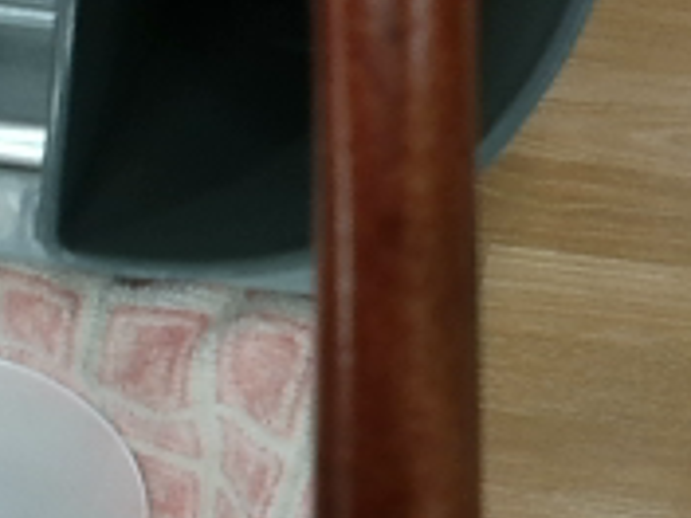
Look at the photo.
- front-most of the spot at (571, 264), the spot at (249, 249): the spot at (249, 249)
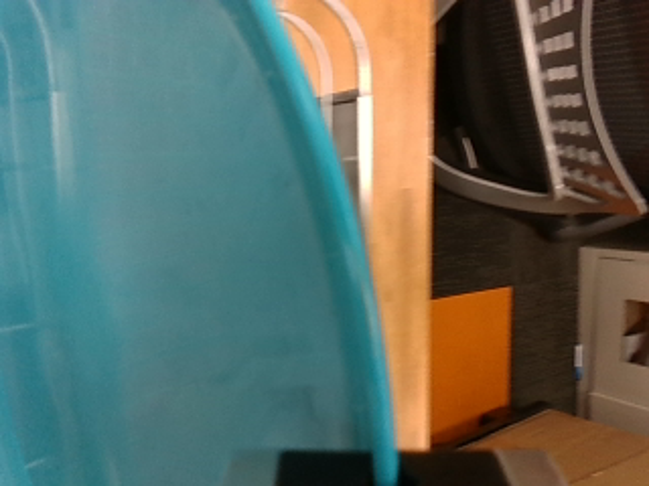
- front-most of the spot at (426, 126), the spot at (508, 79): the spot at (426, 126)
